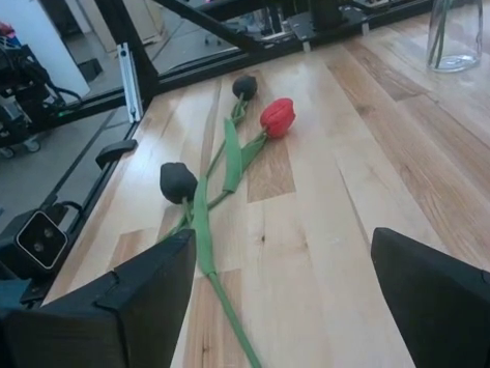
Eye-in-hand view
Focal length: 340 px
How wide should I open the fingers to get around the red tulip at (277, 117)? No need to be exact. Probably around 4 cm.
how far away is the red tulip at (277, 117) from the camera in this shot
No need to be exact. Depth: 38 cm.
